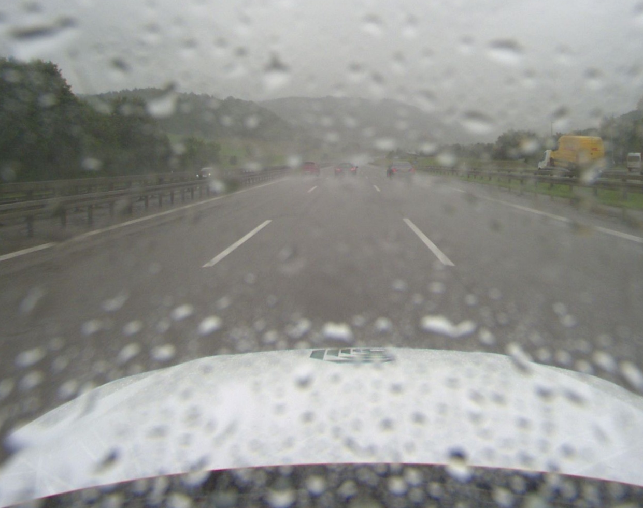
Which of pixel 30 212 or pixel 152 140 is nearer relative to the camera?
pixel 30 212

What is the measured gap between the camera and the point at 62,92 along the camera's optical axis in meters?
50.9

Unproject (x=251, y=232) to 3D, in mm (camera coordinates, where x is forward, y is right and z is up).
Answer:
(11279, -1537, 540)

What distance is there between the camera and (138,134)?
237ft

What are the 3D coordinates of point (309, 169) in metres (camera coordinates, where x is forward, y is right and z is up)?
(46.93, -1.07, 8.05)

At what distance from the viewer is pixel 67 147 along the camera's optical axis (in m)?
51.6

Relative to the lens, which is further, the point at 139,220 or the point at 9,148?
the point at 9,148

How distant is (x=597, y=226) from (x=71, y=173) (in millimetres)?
54910

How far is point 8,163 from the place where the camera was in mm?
44414

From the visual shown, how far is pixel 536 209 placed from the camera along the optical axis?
572 inches

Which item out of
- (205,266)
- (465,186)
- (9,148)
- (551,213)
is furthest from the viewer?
(9,148)

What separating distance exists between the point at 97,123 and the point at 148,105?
1301cm

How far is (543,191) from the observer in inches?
820

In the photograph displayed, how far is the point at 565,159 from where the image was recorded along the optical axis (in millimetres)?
35970

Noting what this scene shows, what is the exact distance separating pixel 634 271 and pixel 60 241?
1006cm

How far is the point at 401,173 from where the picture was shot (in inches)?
1413

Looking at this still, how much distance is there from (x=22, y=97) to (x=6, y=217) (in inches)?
1661

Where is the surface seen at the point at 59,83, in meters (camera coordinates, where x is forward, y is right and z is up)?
(49.99, -26.59, 17.26)

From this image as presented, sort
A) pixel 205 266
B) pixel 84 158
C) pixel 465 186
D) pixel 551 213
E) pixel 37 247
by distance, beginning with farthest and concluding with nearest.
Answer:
pixel 84 158 → pixel 465 186 → pixel 551 213 → pixel 37 247 → pixel 205 266

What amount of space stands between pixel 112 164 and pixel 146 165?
10.3m

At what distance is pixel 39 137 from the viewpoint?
45275 millimetres

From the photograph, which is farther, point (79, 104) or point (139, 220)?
point (79, 104)

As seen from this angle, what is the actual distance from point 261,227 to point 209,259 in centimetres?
397
